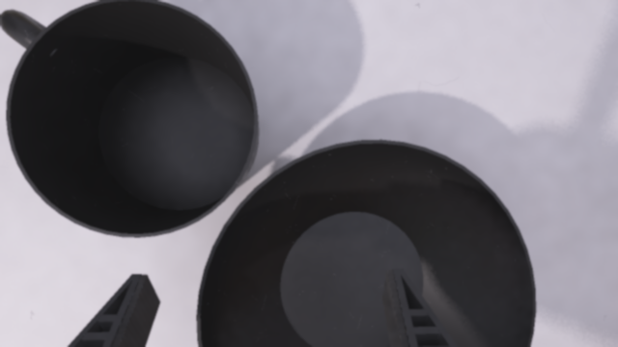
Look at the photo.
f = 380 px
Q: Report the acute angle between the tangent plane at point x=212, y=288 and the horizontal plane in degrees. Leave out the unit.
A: 61
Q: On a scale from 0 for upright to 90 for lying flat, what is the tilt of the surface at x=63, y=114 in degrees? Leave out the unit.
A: 0
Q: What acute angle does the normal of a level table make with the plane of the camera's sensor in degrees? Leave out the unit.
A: 83
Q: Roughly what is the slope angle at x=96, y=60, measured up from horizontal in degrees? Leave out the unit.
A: 90
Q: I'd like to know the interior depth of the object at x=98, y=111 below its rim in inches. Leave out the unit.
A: 2.7
